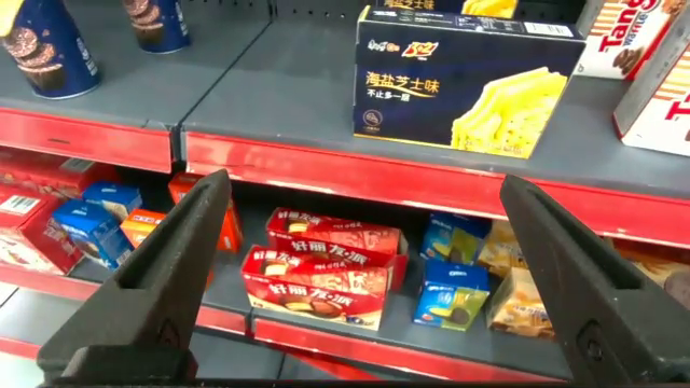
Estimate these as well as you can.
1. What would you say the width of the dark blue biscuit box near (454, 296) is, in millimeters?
about 83 mm
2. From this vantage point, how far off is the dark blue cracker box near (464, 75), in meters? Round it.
about 0.24 m
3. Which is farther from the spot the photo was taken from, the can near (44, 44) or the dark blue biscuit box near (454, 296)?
the dark blue biscuit box
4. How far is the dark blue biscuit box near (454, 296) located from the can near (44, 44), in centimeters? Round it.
about 51 cm
